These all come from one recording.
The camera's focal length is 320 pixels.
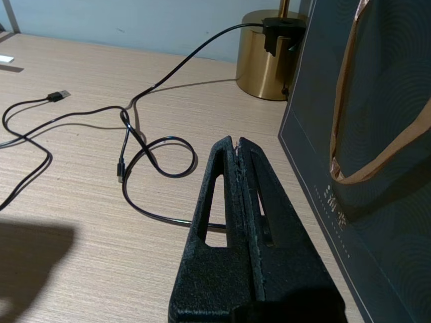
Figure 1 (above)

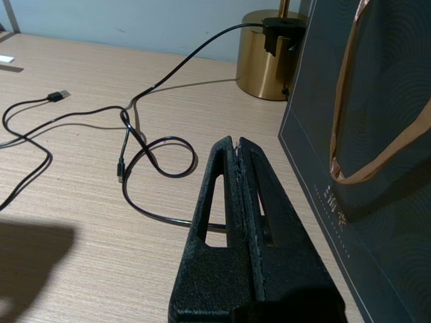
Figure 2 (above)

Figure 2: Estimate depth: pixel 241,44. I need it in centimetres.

50.7 cm

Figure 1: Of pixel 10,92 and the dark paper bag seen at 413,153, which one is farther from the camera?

pixel 10,92

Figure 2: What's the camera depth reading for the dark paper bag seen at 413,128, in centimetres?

17.3 cm

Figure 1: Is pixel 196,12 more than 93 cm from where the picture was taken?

nope

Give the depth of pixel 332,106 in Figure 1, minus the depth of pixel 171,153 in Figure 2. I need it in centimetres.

-10.4 cm

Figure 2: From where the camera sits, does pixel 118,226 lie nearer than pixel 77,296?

nope

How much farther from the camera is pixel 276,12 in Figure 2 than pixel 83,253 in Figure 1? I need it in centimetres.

22.6 cm

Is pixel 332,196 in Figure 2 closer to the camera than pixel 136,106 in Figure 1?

yep

